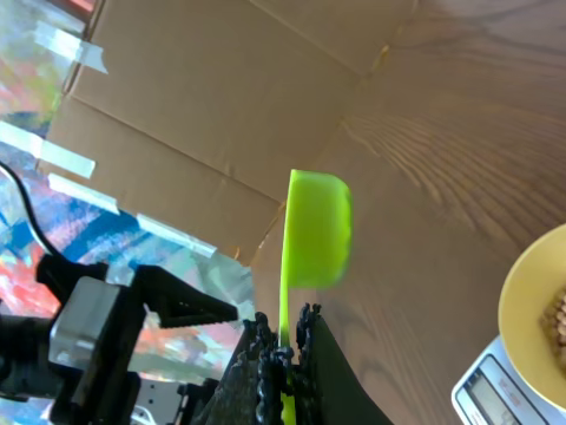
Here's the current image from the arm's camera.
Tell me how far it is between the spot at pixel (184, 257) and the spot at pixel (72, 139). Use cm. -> Just about 41.6 centimetres.
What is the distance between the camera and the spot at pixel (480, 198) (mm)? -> Close to 442 millimetres.
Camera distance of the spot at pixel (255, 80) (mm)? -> Maybe 893 millimetres.
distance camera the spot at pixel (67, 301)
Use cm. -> The camera is 21.8 centimetres from the spot at pixel (67, 301).
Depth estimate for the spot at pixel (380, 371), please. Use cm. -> It's 45.9 centimetres away.
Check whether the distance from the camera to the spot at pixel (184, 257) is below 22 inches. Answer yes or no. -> No.
